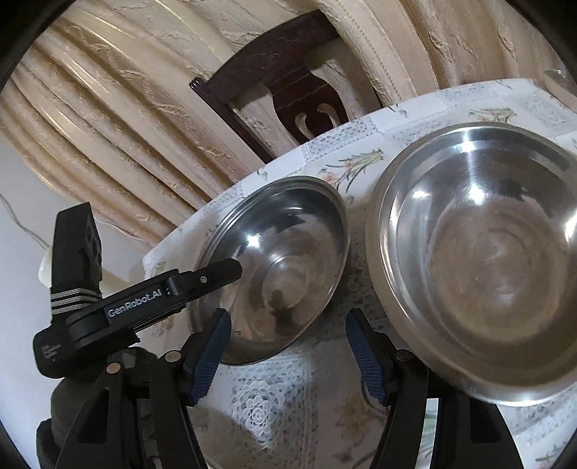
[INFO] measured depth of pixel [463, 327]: 9 cm
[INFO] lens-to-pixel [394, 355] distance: 7 cm
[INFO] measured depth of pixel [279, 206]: 19 cm
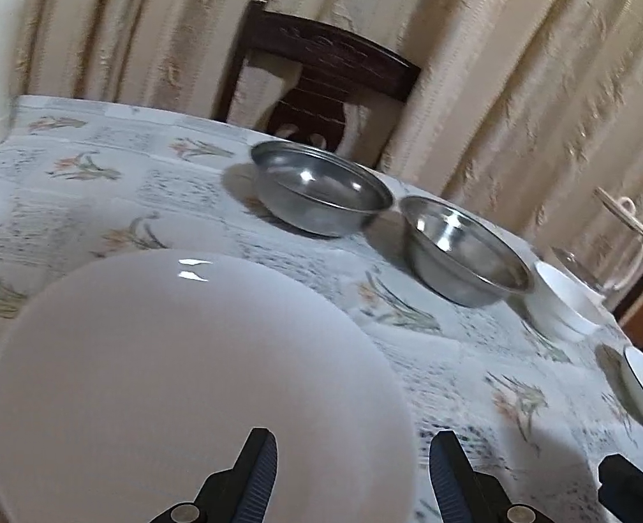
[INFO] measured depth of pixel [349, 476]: 16 cm
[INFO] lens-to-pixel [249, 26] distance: 68 cm
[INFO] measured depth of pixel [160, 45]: 61 cm
